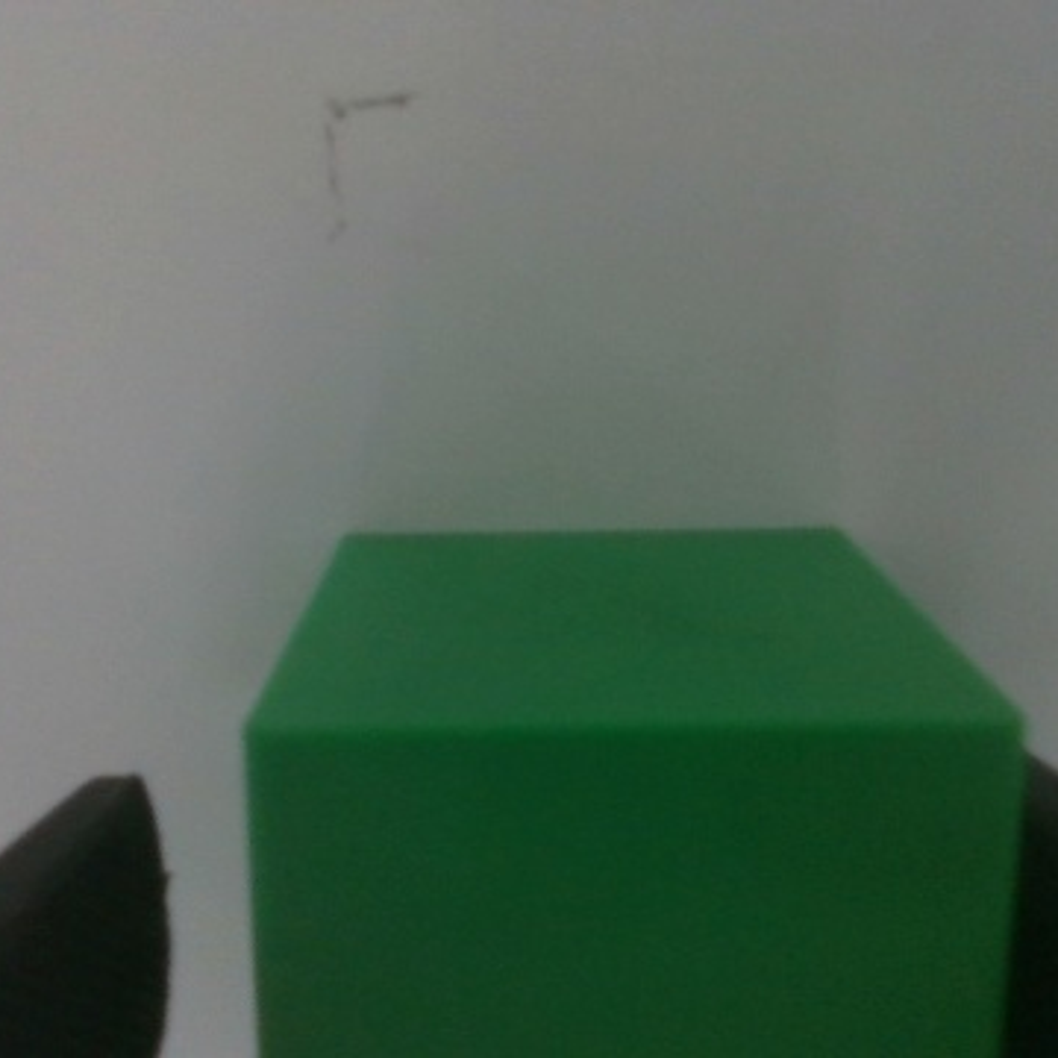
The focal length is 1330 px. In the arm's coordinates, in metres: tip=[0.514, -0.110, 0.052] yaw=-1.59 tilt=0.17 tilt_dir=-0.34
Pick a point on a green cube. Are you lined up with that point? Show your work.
Green cube: at (630, 780)
Going straight down, the gripper lands at: (566, 875)
Offset right in the picture ~ 0.004 m
Offset up in the picture ~ 0.017 m
Picture right, in the arm's axes = (cos(yaw), sin(yaw)) = (cos(-1.59), sin(-1.59)) = (-0.019, -1.000)
Picture up, in the arm's axes = (-sin(yaw), cos(yaw)) = (1.000, -0.019)
Move = offset right * picture right + offset up * picture up = 0.004 * (-0.019, -1.000) + 0.017 * (1.000, -0.019) = (0.017, -0.004) m
Goal = tip + move = (0.514, -0.110) + (0.017, -0.004) = (0.531, -0.114) m
Length of the move = sqrt(0.017**2 + (-0.004)**2) = 0.017 m
Lined up (within 0.02 m)? 0.017 < 0.02, so yes
